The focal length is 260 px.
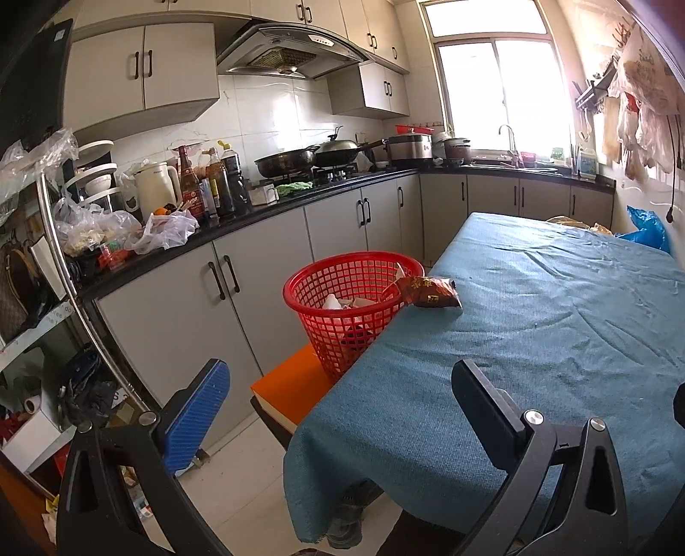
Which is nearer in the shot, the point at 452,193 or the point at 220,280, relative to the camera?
the point at 220,280

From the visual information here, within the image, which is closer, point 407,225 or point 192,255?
point 192,255

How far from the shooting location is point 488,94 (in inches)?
60.62

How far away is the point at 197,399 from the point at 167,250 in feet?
2.21

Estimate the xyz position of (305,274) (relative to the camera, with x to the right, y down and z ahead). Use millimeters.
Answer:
(-59, -15, 440)

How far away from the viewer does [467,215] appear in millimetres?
1644

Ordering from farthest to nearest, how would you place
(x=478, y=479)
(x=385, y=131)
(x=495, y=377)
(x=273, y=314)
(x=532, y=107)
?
(x=385, y=131)
(x=532, y=107)
(x=273, y=314)
(x=495, y=377)
(x=478, y=479)

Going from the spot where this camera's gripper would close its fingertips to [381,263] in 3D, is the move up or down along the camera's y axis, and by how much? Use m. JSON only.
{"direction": "up", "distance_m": 0.071}

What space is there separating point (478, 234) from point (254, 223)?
662mm

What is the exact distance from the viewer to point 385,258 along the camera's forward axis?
45.3cm

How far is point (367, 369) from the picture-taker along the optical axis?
0.732 feet

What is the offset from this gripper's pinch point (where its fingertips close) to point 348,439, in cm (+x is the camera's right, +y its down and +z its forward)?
(0.6, 7.9, 3.8)

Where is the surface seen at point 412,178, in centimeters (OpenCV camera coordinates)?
(49.7, -72.4, 166.3)

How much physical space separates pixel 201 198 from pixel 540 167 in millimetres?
2211

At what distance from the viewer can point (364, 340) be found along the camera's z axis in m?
0.33

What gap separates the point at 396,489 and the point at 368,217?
4.189 ft

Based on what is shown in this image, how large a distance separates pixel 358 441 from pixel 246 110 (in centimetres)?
157.4

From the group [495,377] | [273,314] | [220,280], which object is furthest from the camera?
[273,314]

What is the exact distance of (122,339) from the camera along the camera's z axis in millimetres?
521

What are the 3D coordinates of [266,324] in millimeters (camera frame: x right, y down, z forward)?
(-271, 150, 933)

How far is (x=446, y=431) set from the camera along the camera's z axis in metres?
0.15

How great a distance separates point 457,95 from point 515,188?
1137 mm

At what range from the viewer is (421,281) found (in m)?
0.29

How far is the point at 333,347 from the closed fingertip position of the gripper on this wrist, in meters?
0.23

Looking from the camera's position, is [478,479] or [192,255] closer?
[478,479]

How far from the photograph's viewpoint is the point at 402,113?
1897 mm

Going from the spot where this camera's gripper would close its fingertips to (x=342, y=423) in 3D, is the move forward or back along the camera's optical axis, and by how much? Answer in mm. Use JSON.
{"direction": "forward", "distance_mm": 47}
